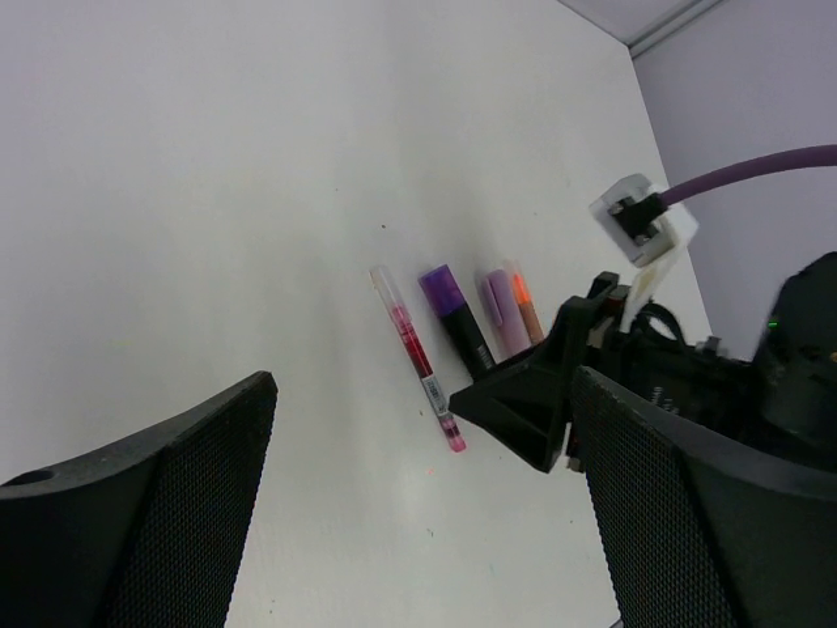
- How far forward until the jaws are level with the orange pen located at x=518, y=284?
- 9.1 inches.
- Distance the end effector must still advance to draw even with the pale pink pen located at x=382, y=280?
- 6.7 inches.
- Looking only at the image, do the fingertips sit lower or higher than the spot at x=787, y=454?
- Higher.
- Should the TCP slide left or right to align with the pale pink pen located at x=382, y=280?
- Left.
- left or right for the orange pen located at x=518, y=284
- Right.
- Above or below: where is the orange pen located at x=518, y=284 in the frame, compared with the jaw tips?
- Above.
